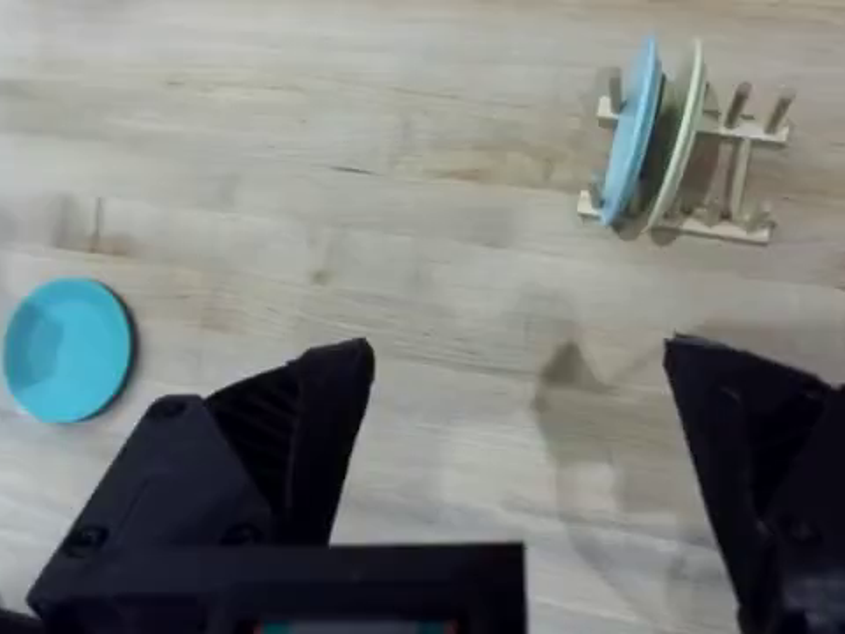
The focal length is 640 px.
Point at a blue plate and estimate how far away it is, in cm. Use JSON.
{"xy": [67, 354], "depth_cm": 51.5}
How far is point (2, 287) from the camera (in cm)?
53.5
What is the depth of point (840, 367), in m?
0.418
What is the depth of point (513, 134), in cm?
47.0
